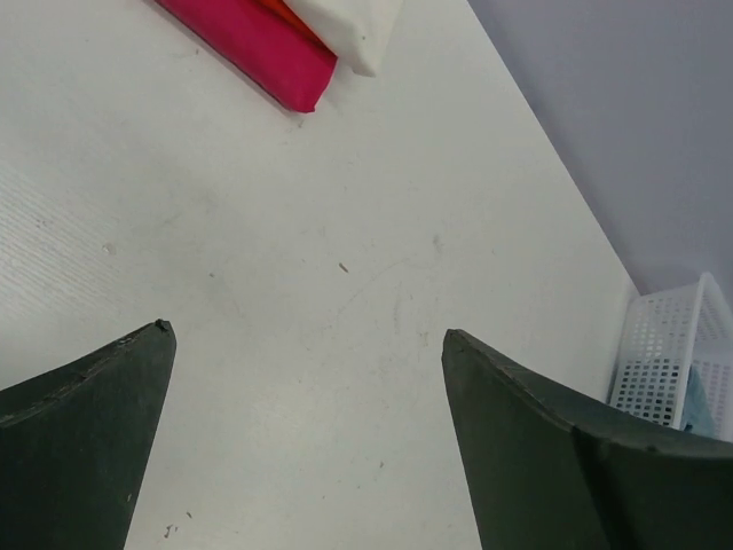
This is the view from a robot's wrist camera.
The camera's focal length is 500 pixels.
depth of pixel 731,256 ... 759 millimetres
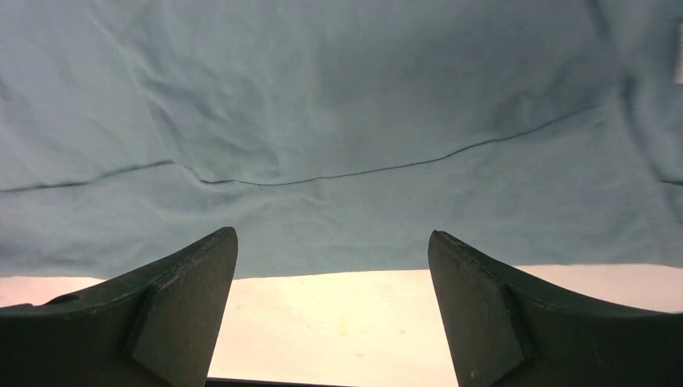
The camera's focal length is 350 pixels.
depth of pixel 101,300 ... 71 millimetres
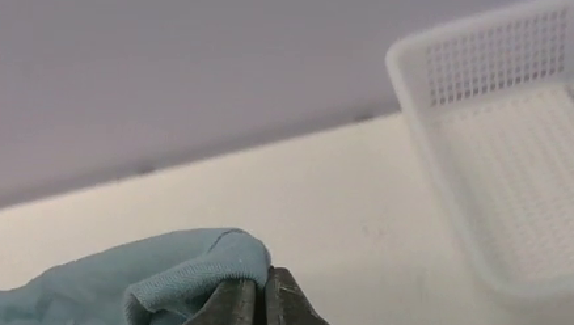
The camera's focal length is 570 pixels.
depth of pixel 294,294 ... 118 millimetres
